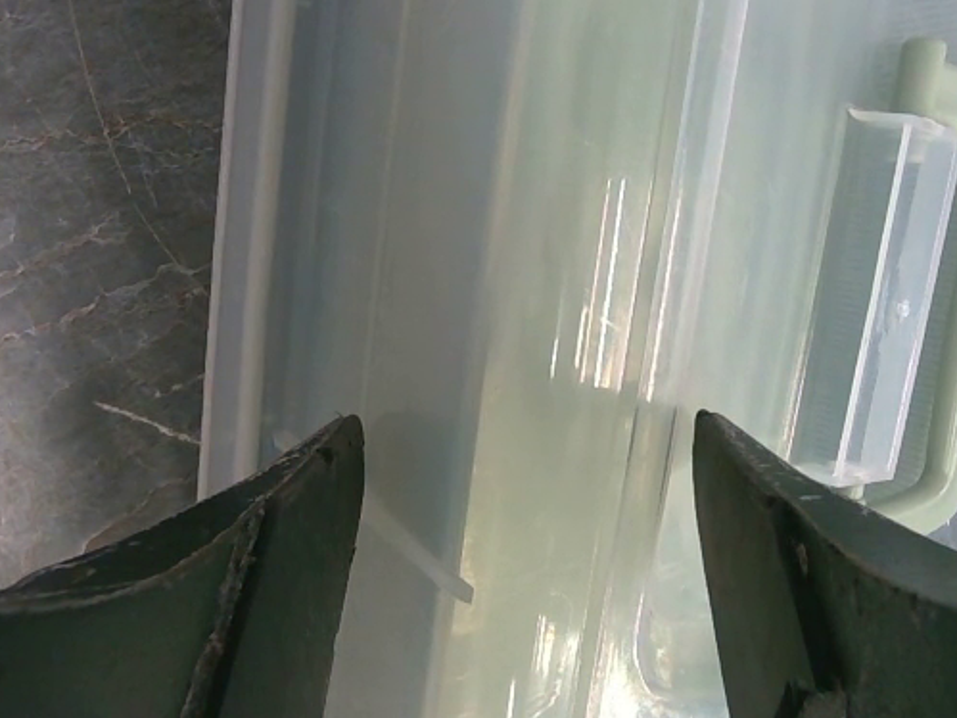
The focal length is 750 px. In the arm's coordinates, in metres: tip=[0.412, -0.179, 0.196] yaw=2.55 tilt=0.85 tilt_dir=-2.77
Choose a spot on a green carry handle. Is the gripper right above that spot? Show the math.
Green carry handle: at (940, 93)
Where the gripper would land: (526, 435)
Gap right in the image ≈ 0.097 m
Gap up in the image ≈ 0.070 m
Image right, in the arm's axes = (cos(yaw), sin(yaw)) = (cos(2.55), sin(2.55)) = (-0.830, 0.558)
Image up, in the arm's axes = (-sin(yaw), cos(yaw)) = (-0.558, -0.830)
Move = gap right · image right + gap up · image up = 0.097 · (-0.830, 0.558) + 0.070 · (-0.558, -0.830) = (-0.120, -0.004) m
Target = tip + move = (0.412, -0.179) + (-0.120, -0.004) = (0.292, -0.183) m
Length of the move = √((-0.120)² + (-0.004)²) = 0.120 m
Lined up (within 0.02 m)? 0.120 ≥ 0.02, so no
